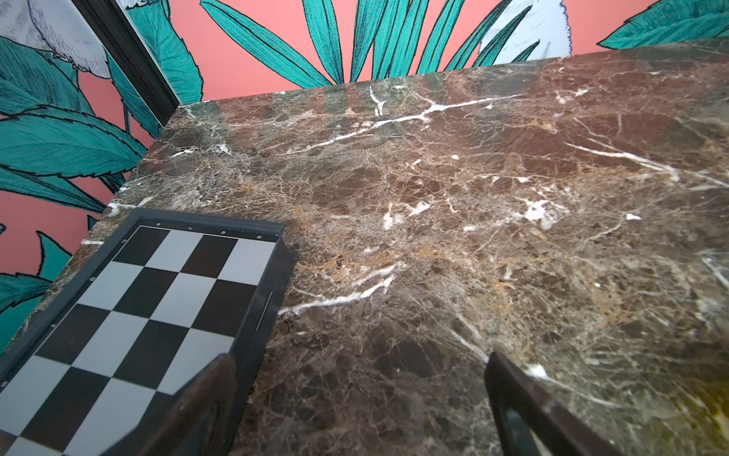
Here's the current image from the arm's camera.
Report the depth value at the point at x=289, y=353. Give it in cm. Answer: about 16.0cm
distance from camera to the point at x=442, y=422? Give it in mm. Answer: about 132mm
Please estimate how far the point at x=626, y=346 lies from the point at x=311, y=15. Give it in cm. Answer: about 42.6cm
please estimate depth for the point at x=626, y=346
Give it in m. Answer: about 0.143m
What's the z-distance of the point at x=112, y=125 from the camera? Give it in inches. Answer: about 13.0in
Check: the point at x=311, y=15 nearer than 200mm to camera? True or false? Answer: false
